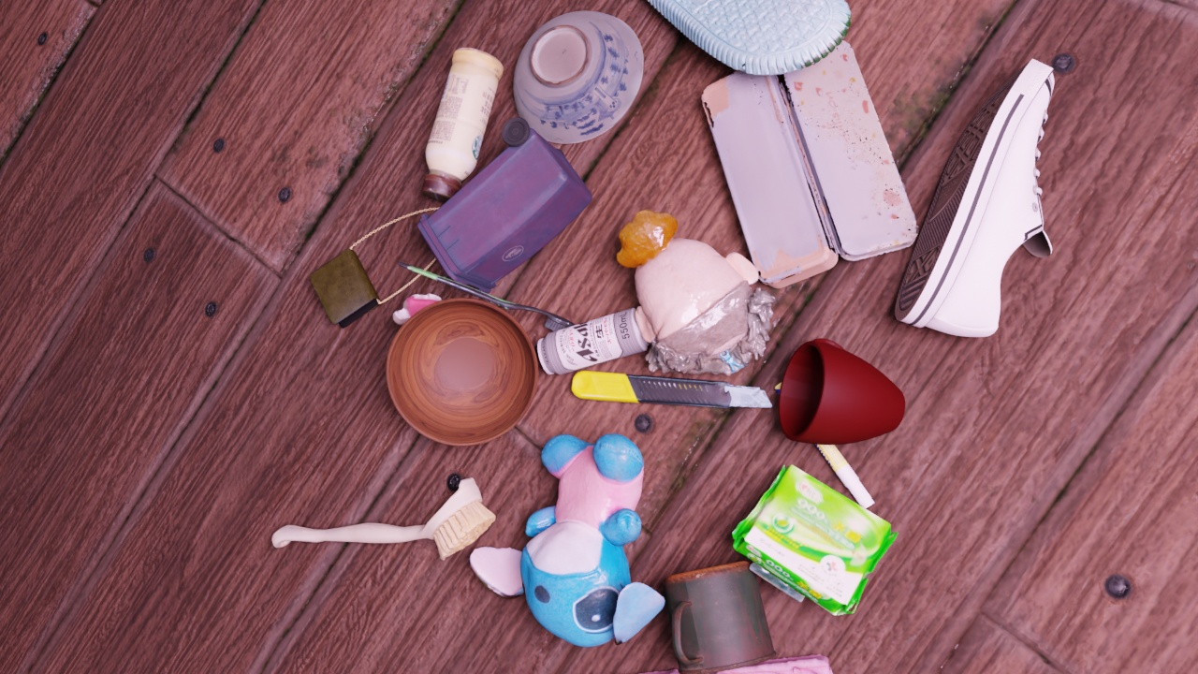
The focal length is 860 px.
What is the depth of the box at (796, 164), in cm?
81.0
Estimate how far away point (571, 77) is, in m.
0.874
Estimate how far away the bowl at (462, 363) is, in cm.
86.8
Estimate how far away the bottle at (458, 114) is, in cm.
93.6
